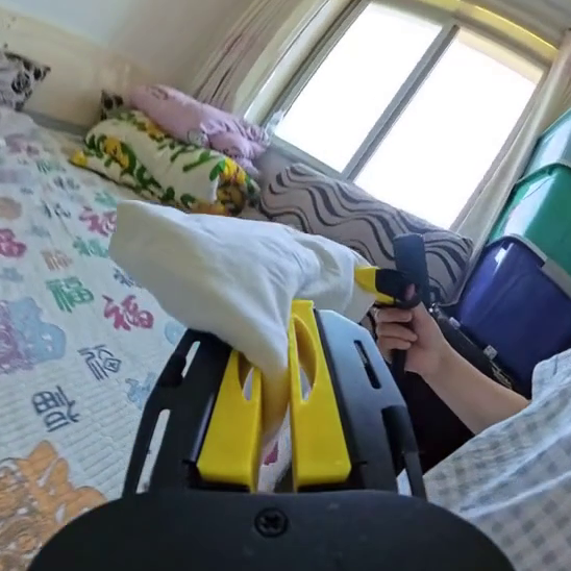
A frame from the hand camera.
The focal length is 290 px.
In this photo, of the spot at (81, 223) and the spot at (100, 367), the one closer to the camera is the spot at (100, 367).
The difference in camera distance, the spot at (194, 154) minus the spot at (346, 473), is 124.5 centimetres.
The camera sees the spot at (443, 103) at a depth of 152.6 centimetres.
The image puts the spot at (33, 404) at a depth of 31.4 centimetres.
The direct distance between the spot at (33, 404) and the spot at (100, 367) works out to 14.8 centimetres.
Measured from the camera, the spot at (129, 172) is 130.3 centimetres away.
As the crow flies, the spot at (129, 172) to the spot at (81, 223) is 65.6 centimetres.
